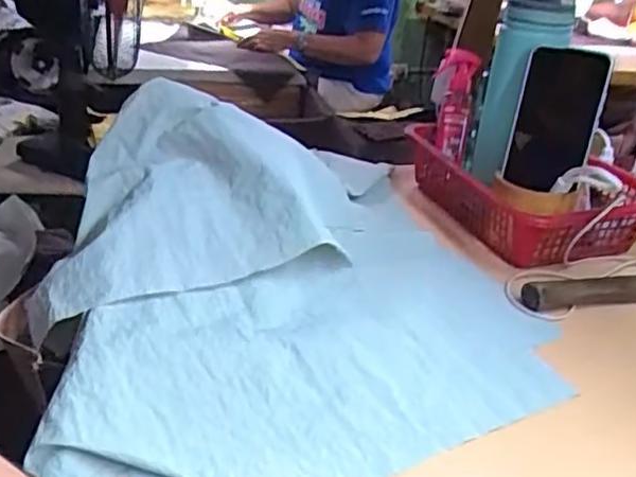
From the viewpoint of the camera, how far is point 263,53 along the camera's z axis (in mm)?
1537

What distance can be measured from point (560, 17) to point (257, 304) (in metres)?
0.394

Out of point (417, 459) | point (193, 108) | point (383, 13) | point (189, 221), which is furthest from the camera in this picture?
point (383, 13)

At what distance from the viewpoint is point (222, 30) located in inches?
69.71

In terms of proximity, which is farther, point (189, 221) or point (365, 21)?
point (365, 21)

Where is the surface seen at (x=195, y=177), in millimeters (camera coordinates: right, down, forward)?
(-114, -57, 631)

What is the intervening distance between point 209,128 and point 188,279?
183mm

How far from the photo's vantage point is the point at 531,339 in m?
0.574

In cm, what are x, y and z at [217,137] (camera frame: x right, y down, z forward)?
(-9.7, -9.8, 65.4)

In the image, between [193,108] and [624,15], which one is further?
[624,15]

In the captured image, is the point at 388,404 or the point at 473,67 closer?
the point at 388,404

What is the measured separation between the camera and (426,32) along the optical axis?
2.124m

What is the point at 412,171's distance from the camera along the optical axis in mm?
836

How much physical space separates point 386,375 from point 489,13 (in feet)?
1.694

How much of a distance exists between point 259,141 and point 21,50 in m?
1.519

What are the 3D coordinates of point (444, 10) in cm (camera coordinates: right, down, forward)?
(37.2, -67.4, 203.7)

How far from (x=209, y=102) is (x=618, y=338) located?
427 millimetres

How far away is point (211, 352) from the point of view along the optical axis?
19.50 inches

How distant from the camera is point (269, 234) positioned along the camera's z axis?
0.581 meters

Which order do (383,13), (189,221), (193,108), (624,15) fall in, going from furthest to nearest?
(624,15)
(383,13)
(193,108)
(189,221)

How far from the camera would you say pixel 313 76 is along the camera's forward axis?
172.4 cm

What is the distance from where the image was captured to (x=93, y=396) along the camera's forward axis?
440 millimetres

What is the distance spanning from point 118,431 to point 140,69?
119.2 cm
